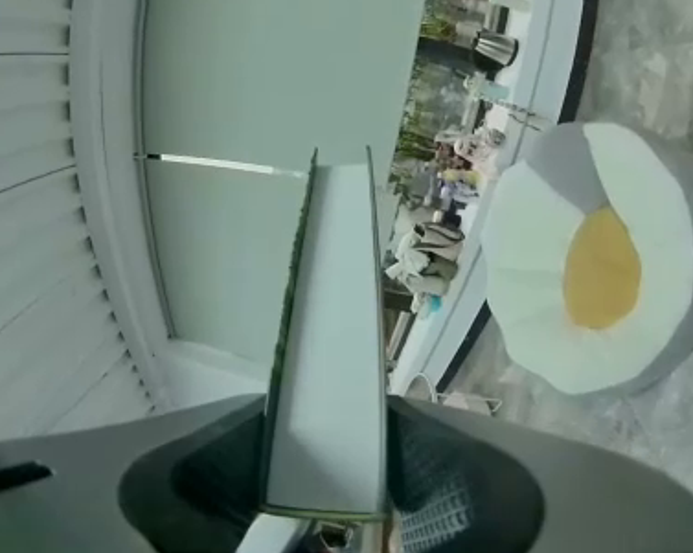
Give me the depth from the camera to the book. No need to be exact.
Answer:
Approx. 0.11 metres
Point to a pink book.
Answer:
I can't find the pink book in this picture.
